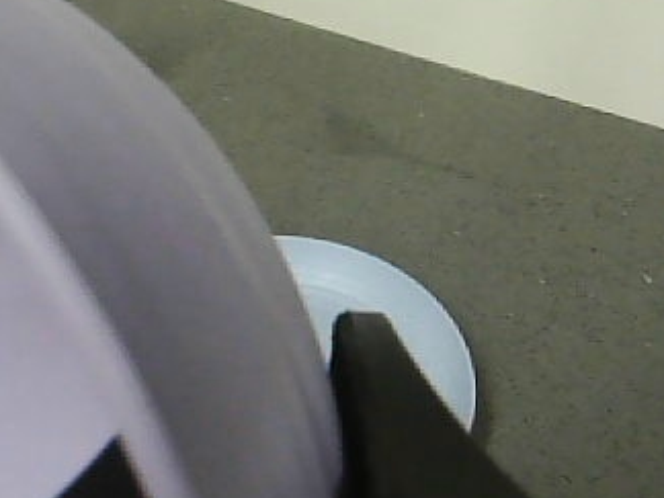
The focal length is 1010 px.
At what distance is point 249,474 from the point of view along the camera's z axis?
0.077 meters

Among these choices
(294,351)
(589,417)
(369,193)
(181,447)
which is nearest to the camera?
(181,447)

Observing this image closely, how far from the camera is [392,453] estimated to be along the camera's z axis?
8.8cm

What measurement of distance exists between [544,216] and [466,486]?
0.668 metres

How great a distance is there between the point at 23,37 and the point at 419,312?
1.793ft

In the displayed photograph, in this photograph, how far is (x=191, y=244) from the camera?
8.2 cm

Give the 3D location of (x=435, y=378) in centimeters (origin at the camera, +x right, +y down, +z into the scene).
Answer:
(5.8, 7.2, 58.8)

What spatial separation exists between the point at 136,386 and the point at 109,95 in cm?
3.0

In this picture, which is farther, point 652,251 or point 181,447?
point 652,251

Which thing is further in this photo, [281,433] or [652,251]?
[652,251]

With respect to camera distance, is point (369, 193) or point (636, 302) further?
point (369, 193)

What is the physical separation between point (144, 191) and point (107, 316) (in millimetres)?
16

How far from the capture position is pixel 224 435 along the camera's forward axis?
7.6 cm

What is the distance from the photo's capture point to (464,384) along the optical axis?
57.4cm

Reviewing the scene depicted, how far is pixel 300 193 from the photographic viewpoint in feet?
2.427

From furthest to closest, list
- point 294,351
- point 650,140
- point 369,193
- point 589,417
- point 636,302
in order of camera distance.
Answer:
point 650,140 → point 369,193 → point 636,302 → point 589,417 → point 294,351

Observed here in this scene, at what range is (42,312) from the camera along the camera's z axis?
15.3 cm

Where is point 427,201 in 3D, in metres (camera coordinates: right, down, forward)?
(0.069, -0.034, 0.741)

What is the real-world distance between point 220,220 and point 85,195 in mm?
21

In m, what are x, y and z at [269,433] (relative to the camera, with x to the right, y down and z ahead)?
(-0.005, 0.014, 0.082)

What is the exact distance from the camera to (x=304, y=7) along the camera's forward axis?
0.931 meters

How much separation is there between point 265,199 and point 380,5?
10.16 inches

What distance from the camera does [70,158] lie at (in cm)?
7.2
